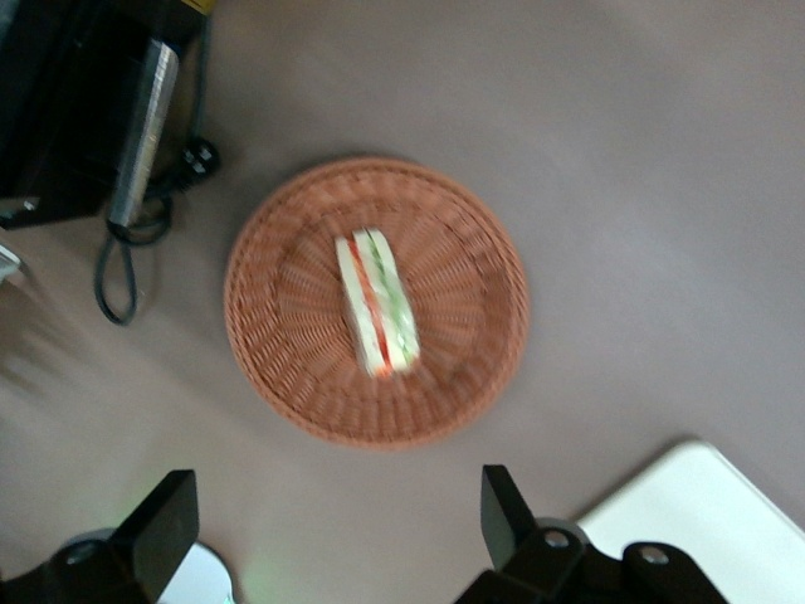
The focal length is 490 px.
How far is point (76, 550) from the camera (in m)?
0.10
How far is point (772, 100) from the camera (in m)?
0.45
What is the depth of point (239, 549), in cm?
63.4
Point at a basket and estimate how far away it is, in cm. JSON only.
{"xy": [459, 267], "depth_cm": 49.6}
